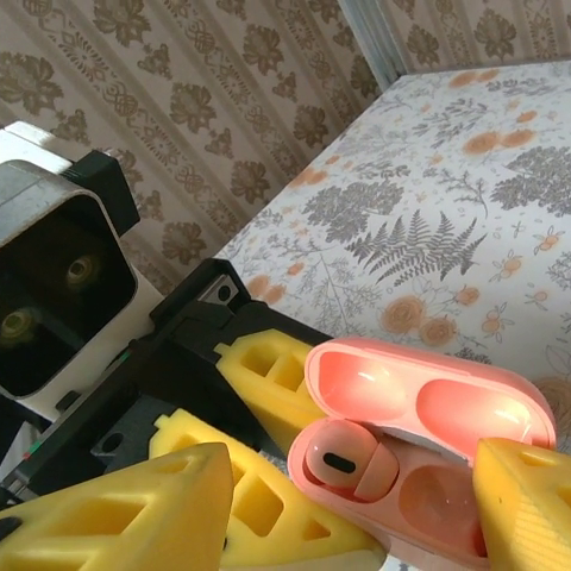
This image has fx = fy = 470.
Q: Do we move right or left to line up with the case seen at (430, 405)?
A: right
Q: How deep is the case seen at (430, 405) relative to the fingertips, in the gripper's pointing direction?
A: 0.5 inches
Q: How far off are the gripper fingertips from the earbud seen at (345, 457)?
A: 0.5 inches
